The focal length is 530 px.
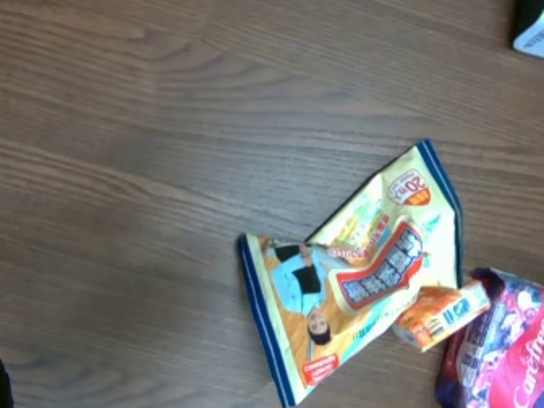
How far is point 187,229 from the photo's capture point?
449mm

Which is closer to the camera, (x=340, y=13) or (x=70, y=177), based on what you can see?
(x=70, y=177)

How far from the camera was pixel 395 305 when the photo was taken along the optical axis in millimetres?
405

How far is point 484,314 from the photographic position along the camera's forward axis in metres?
0.443

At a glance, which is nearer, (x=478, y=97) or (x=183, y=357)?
(x=183, y=357)

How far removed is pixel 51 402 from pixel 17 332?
6.3cm

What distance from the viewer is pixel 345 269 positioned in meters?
0.434

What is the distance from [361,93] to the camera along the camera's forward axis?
478 mm

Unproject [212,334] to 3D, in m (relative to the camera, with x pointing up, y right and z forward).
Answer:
(-0.111, -0.050, 0.451)

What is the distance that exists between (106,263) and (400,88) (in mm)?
304

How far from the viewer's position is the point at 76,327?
43.4 cm

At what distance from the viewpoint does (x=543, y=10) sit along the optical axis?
0.446 metres

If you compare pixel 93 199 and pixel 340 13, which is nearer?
pixel 93 199

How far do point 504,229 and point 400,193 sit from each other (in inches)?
4.89

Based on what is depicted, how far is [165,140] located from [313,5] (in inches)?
7.09

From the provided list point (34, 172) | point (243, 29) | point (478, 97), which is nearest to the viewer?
point (34, 172)

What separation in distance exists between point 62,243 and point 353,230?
0.801ft

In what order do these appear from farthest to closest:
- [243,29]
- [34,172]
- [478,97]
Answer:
[478,97], [243,29], [34,172]

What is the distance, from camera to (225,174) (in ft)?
1.497

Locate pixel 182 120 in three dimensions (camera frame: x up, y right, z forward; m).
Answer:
(0.071, -0.077, 0.452)

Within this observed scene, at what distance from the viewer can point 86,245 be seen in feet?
1.431

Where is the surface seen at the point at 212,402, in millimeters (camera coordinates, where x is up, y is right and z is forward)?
(-169, -50, 450)

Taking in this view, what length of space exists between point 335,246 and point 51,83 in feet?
0.902
